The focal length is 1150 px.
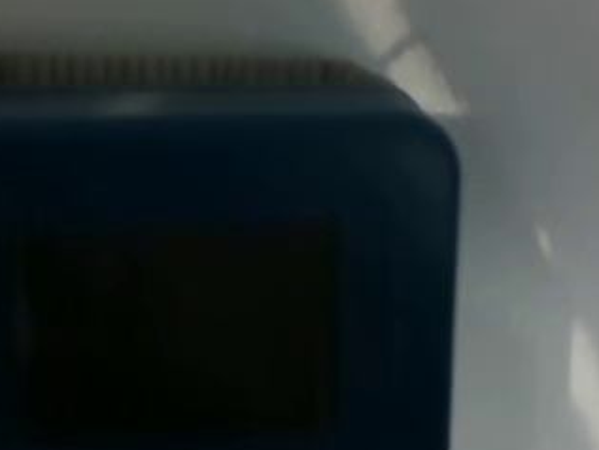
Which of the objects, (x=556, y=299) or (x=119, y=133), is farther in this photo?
(x=556, y=299)

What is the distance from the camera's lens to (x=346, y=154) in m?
0.106

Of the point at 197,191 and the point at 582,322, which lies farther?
the point at 582,322

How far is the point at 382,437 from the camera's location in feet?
0.368

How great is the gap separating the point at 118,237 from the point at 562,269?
6.1 cm

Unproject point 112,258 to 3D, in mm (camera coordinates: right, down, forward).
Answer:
(-17, 3, 104)

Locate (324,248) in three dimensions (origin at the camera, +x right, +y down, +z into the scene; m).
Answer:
(0.002, 0.002, 0.107)

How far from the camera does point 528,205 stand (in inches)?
5.46

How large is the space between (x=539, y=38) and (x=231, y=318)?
52 mm

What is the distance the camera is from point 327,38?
0.129 metres

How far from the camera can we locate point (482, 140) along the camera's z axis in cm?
13.6

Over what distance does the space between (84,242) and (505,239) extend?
5.6cm

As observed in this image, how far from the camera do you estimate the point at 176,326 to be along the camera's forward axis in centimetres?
10.6

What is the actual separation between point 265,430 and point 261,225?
20mm

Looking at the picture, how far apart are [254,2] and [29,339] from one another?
0.149ft

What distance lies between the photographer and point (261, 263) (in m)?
0.106

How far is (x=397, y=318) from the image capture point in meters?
0.110

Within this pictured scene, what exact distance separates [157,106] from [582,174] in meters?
0.057

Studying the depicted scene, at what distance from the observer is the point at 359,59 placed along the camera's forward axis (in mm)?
131

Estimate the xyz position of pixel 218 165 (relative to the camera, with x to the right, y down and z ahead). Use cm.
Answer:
(-0.7, -0.5, 10.4)
